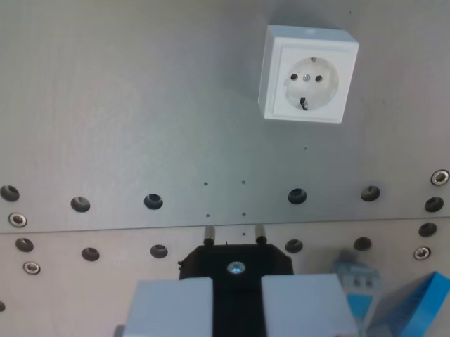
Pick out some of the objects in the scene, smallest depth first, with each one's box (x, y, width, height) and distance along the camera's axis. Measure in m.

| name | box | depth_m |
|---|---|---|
| white power socket | [258, 25, 101, 98] | 0.323 |
| blue plastic block | [374, 272, 76, 65] | 0.458 |

